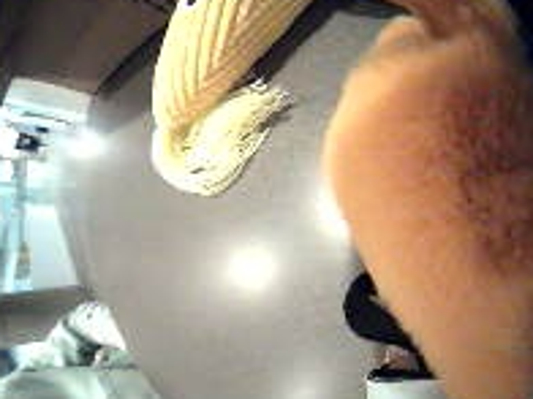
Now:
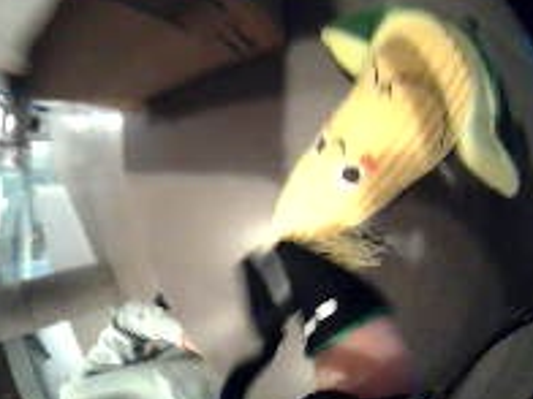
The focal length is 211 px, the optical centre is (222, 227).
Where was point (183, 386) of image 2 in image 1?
[119, 396]
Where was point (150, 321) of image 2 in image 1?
[97, 321]
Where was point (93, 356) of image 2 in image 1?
[38, 356]
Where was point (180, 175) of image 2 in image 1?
[116, 130]
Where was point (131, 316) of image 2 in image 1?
[81, 316]
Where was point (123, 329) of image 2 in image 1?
[72, 330]
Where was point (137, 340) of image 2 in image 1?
[86, 344]
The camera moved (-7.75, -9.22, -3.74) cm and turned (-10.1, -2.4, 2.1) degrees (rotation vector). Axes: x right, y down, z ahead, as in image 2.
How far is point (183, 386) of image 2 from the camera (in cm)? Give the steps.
Same point in image 1: (119, 396)
Lens distortion: too large to triangulate
Depth by eye: about 39.4 cm
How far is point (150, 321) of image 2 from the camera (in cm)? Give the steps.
Same point in image 1: (97, 321)
Lens distortion: too large to triangulate
Depth by eye: about 50.7 cm
